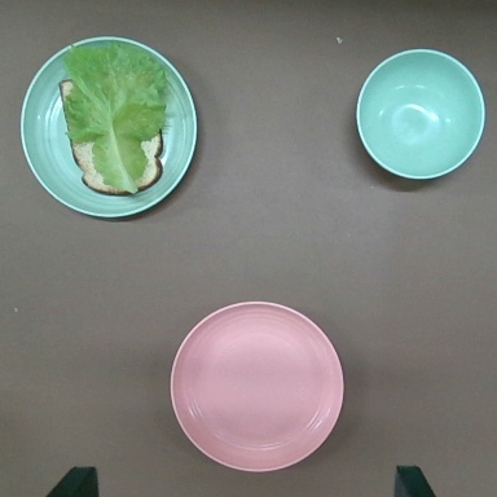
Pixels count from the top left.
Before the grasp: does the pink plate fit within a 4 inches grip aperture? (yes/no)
no
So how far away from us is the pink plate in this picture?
approx. 23.3 inches
